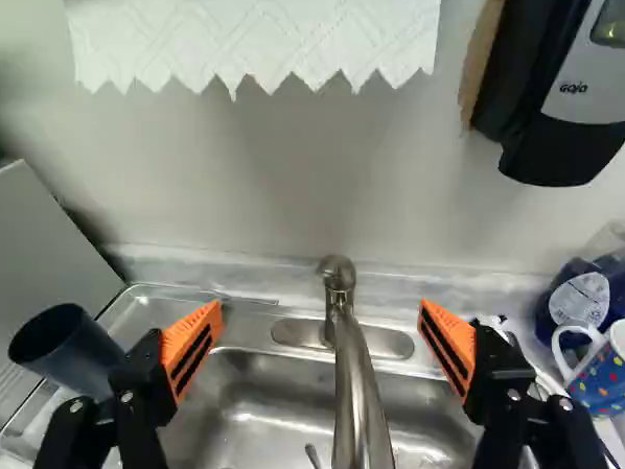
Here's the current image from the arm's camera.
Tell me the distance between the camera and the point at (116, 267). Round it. 58 cm
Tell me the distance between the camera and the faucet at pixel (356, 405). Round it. 20 cm
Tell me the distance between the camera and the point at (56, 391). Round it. 41 cm
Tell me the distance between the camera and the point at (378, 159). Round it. 35 cm
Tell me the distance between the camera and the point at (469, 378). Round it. 11 cm
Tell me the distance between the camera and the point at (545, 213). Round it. 36 cm
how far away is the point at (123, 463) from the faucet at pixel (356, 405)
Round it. 17 cm
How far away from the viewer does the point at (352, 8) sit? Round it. 12 cm
